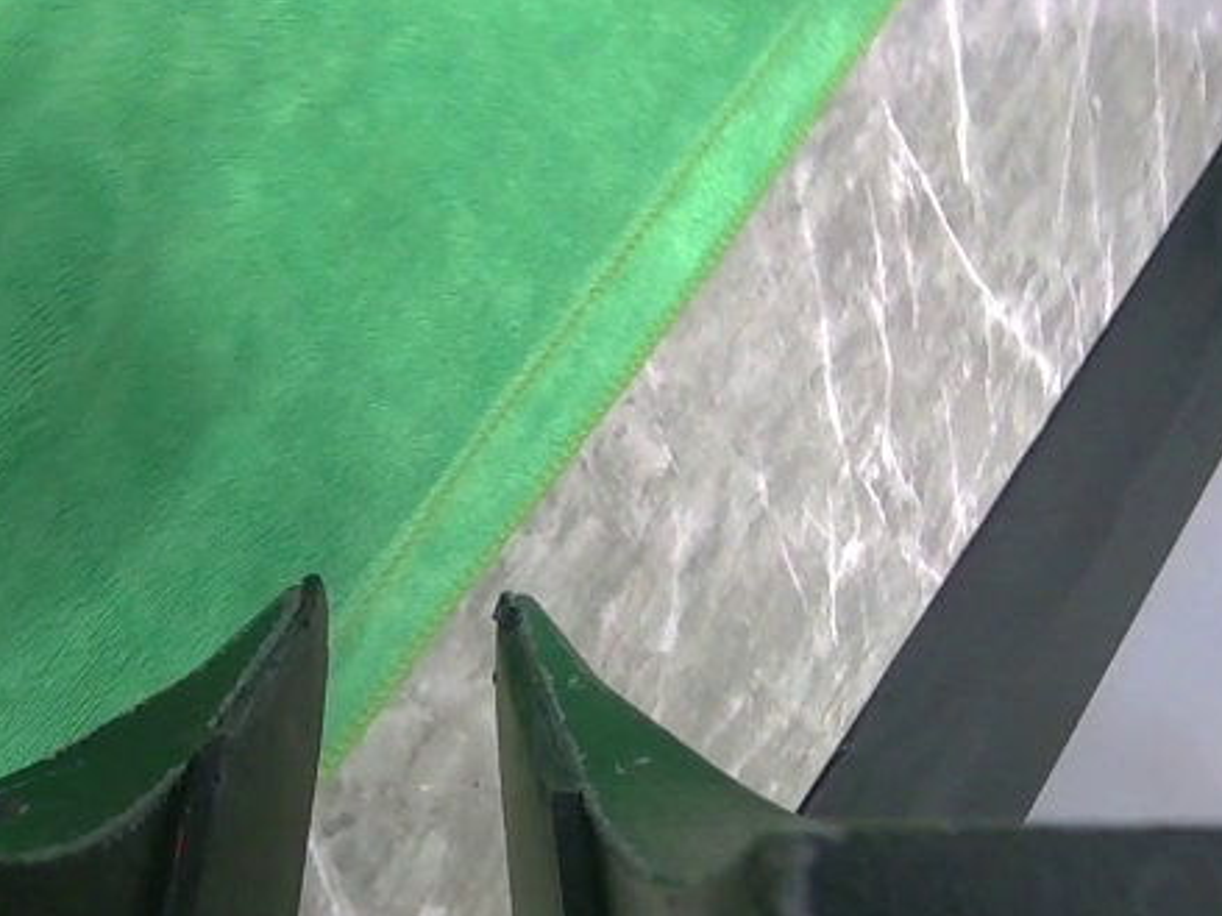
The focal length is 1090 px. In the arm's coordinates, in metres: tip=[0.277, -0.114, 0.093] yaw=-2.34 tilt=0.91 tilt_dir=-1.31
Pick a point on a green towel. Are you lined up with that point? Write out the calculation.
Green towel: at (249, 254)
Going straight down, the gripper lands at: (202, 526)
Offset right in the picture ≈ 0.010 m
Offset up in the picture ≈ 0.053 m
Picture right, in the arm's axes = (cos(yaw), sin(yaw)) = (cos(-2.34), sin(-2.34)) = (-0.696, -0.718)
Picture up, in the arm's axes = (-sin(yaw), cos(yaw)) = (0.718, -0.696)
Move = offset right × picture right + offset up × picture up = 0.010 × (-0.696, -0.718) + 0.053 × (0.718, -0.696) = (0.031, -0.044) m
New position = tip + move = (0.277, -0.114) + (0.031, -0.044) = (0.308, -0.158) m
Distance to move = √(0.031² + (-0.044)²) = 0.054 m
Lined up (within 0.02 m)? 0.054 ≥ 0.02, so no
